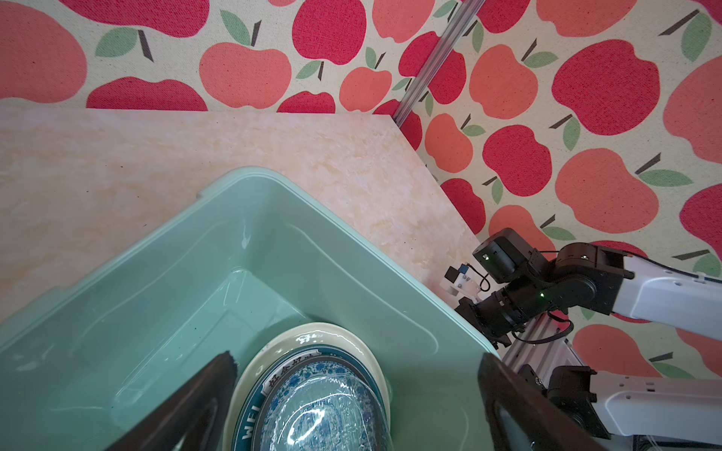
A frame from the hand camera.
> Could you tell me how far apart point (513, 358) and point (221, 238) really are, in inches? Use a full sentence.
As the crow flies, point (513, 358) to point (221, 238) is 24.4 in.
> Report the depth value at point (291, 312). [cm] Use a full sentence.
Point (291, 312) appears at a camera distance of 39.1 cm.
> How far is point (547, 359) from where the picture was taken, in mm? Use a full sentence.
The z-distance from the camera to point (547, 359) is 599 mm.
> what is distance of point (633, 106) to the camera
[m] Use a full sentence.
The range from the camera to point (633, 106) is 0.500 m.
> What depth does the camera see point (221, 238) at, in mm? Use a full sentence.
Looking through the camera, point (221, 238) is about 280 mm away.
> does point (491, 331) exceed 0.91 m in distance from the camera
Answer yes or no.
No
